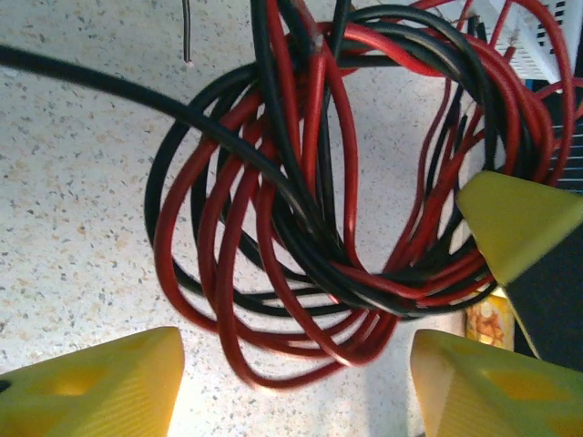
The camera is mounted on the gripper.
(1) Say whether the spot at (56, 314) sits closer to the lens than the spot at (72, 385) does. Answer in JSON.
Solution: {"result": false}
(2) From the camera, how far is the spot at (99, 329) (centimetres)? Answer in JSON.
Solution: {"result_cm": 18.8}
(3) What's the camera depth reading for the spot at (10, 324) (centimetres)? Answer in JSON.
Solution: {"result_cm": 16.3}
(4) How far is the spot at (16, 228) from me, looking through this camera (centimetres)? Answer in JSON.
Solution: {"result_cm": 16.2}
(5) Seen from the camera, which is farther off, the spot at (219, 381) or the spot at (450, 367)? Answer in JSON.
Solution: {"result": "spot at (219, 381)"}
